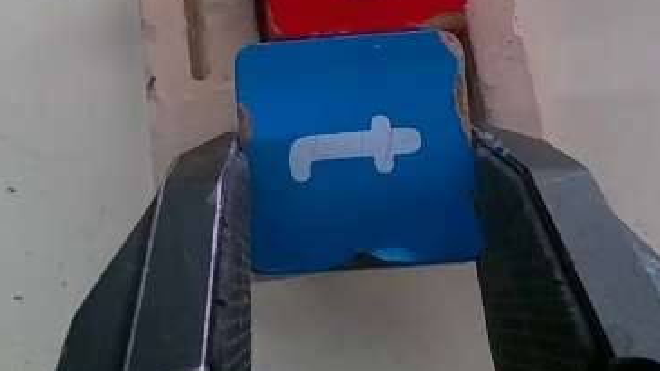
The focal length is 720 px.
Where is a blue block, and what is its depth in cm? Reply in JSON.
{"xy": [355, 131], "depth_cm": 9.5}
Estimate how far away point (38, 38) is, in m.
0.121
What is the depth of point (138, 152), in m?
0.115
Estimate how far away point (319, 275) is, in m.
0.107
